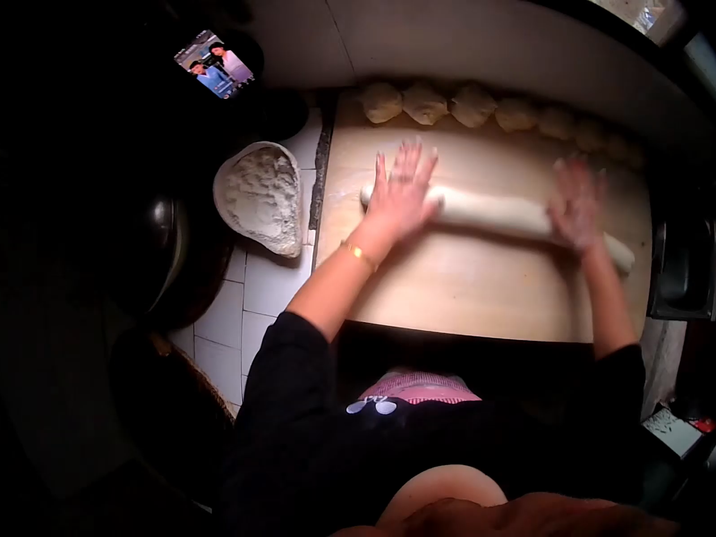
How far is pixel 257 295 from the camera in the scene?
21.33 inches

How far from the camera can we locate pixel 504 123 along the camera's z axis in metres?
0.425

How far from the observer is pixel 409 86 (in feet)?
1.456

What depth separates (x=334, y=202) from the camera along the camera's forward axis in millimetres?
507

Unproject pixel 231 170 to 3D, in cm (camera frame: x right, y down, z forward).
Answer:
(-23.4, -18.4, 45.2)

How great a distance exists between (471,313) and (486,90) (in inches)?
16.93

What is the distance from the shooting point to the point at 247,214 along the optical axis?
1.541 ft

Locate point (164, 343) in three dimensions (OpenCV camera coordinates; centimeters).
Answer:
(-48.0, 18.7, 54.5)

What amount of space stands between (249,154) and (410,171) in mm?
284

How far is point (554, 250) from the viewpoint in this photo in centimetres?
41.2

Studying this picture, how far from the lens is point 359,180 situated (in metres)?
0.489

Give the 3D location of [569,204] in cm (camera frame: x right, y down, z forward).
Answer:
(34.1, -10.2, 33.8)

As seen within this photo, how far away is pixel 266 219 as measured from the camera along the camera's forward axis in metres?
0.479

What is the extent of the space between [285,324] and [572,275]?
1.682 ft

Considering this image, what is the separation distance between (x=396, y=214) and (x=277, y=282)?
0.276 meters

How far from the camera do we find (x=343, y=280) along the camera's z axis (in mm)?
357
